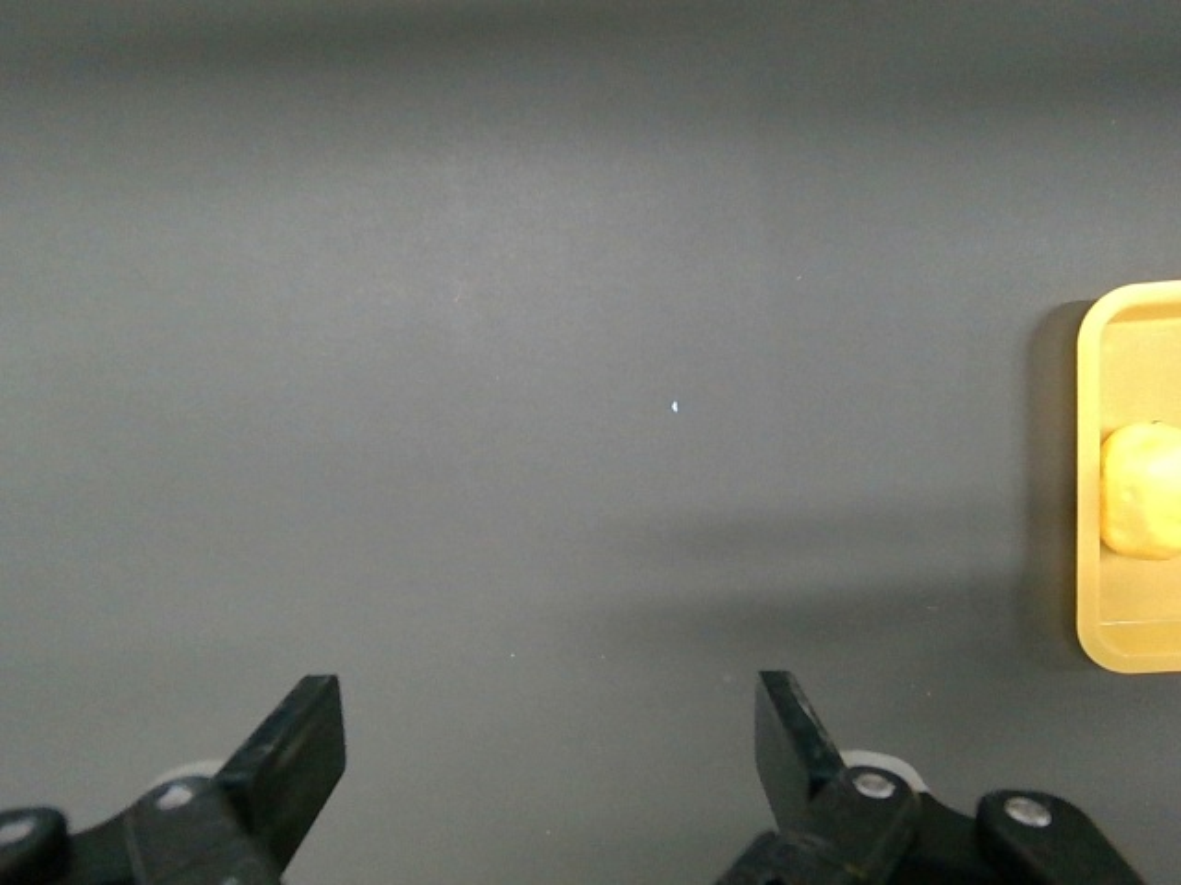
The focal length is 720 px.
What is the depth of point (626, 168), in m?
0.488
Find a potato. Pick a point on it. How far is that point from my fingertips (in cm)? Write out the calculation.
Where the fingertips would meet: pixel (551, 720), depth ≈ 16.4 cm
Potato: pixel (1145, 487), depth ≈ 46.1 cm
Ahead = object depth - fingertip depth = 46.1 - 16.4 = 29.7 cm
Right of the fingertips ≈ 36.8 cm
Down from the fingertips ≈ -3.8 cm
Distance = √(ahead² + right² + down²) = √(29.7² + 36.8² + (-3.8)²) = 47.4 cm
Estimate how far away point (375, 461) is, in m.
0.519
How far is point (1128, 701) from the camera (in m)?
0.519
